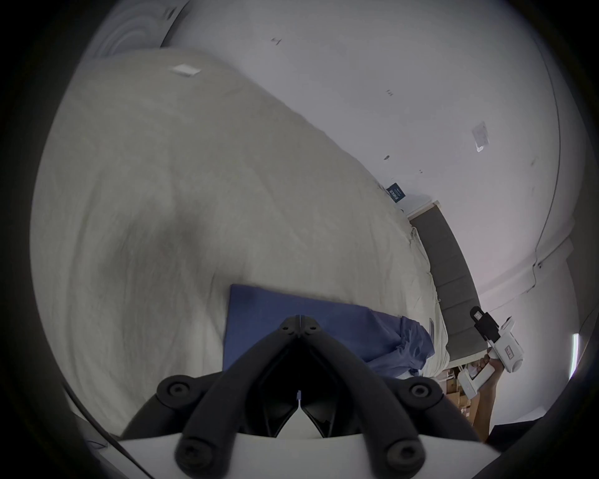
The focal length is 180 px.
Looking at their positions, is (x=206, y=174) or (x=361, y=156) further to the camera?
(x=361, y=156)

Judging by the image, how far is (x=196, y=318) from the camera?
15.1 cm

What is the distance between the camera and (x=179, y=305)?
0.144 m

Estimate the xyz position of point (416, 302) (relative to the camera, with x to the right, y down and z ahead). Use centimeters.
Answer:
(50.9, 27.3, 63.5)

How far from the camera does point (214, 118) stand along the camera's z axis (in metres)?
0.296

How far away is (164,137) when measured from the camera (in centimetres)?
19.7

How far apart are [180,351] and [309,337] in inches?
5.53

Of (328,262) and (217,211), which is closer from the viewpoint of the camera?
(217,211)

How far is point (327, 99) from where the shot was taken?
2.501 ft

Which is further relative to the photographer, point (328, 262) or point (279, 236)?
point (328, 262)

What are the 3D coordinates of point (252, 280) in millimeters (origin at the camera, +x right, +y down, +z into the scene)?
(-61, 52, 216)

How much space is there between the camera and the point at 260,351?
68 mm

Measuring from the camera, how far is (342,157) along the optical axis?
2.665 ft

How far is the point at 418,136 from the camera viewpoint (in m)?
0.843

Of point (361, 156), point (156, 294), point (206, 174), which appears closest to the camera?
point (156, 294)

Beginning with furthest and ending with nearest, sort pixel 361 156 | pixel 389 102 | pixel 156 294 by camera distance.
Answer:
1. pixel 361 156
2. pixel 389 102
3. pixel 156 294

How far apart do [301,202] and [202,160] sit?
0.211 m

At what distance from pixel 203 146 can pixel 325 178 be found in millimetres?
362

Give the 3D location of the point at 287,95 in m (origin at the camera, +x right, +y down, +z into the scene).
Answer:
(-0.069, -0.791, 0.759)

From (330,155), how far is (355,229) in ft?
1.247

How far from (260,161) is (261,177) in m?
0.048

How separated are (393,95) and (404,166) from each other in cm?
50.9

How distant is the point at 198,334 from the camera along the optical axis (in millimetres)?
144
